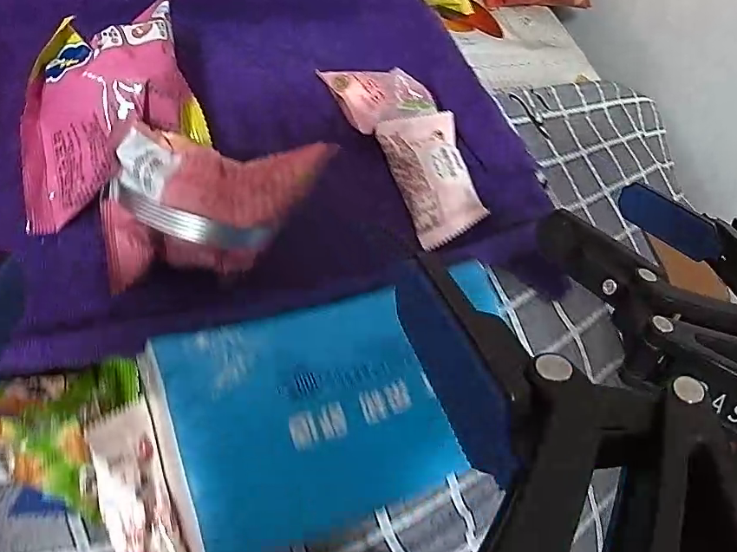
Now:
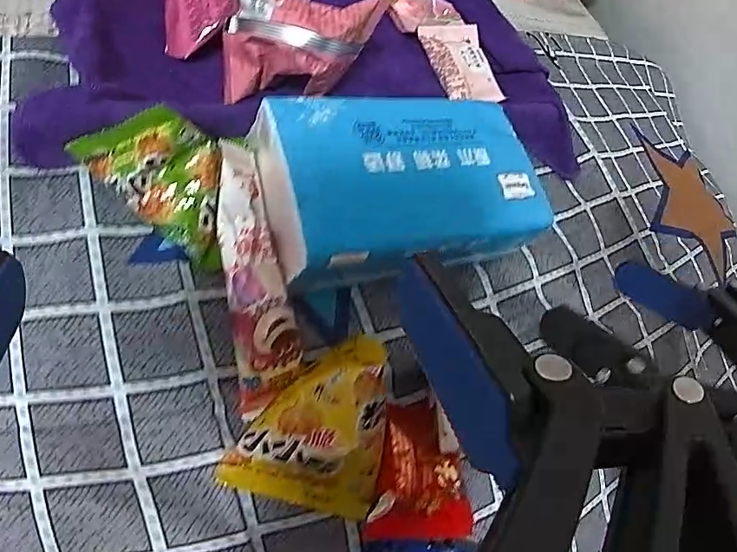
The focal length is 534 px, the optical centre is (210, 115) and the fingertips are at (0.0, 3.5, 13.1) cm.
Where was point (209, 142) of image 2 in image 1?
[79, 408]
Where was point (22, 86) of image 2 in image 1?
out of view
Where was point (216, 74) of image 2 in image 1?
[102, 245]
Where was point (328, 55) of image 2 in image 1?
[244, 249]
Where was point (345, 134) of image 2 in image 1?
[264, 393]
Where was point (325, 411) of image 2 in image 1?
out of view
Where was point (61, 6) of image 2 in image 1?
out of view
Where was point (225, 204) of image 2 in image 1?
[105, 497]
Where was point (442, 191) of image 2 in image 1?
[400, 440]
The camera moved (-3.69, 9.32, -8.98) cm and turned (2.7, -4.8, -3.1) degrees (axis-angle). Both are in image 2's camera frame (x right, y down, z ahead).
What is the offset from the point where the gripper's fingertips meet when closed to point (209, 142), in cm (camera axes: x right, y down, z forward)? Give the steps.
Match in image 1: (79, 408)
Lens distortion: too large to triangulate
Estimated depth ≈ 23.9 cm
Right of the camera = (x - centre x) * depth / focal length = (209 - 210) * 23.9 / 534 = 0.0 cm
Down from the camera = (y - centre y) * depth / focal length = (142 - 115) * 23.9 / 534 = 1.2 cm
Offset = (right, down, depth) - fingertips = (0.0, 1.2, 23.9) - (0.0, 3.5, 13.1) = (0.0, -2.3, 10.8) cm
Is that point where the fingertips would close? no
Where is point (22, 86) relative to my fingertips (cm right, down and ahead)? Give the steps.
Match in image 1: out of view, so can't triangulate
Estimated depth ≈ 29.2 cm
Right of the camera ≈ -10.8 cm
Down from the camera ≈ -1.7 cm
Offset = (right, down, depth) - fingertips = (-10.8, -1.7, 29.2) - (0.0, 3.5, 13.1) = (-10.8, -5.2, 16.1) cm
Is that point where the fingertips would close? no
